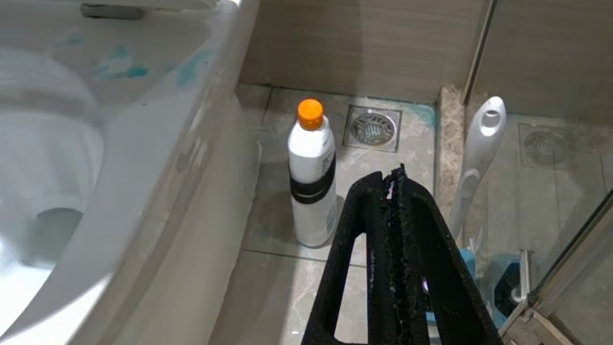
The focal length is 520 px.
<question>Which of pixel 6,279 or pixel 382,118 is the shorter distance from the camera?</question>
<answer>Pixel 6,279.</answer>
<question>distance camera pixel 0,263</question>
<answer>58.7 cm.</answer>
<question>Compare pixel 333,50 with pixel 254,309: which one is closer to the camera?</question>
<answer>Pixel 254,309.</answer>
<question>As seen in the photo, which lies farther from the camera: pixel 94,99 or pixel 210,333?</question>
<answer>Pixel 210,333.</answer>
